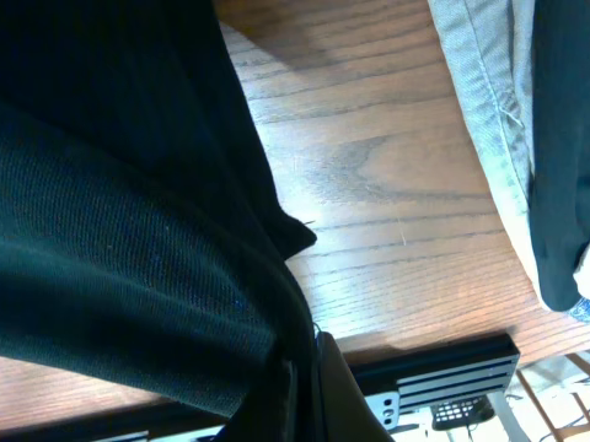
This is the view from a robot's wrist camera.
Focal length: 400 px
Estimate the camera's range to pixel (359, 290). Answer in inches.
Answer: 10.5 inches
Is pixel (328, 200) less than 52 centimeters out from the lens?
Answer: yes
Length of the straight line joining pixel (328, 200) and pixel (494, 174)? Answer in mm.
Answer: 88 millimeters
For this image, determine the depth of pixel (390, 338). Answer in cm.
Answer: 30.9 centimeters
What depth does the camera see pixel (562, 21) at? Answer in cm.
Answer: 14.3 centimeters
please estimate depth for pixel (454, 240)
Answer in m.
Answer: 0.248 meters
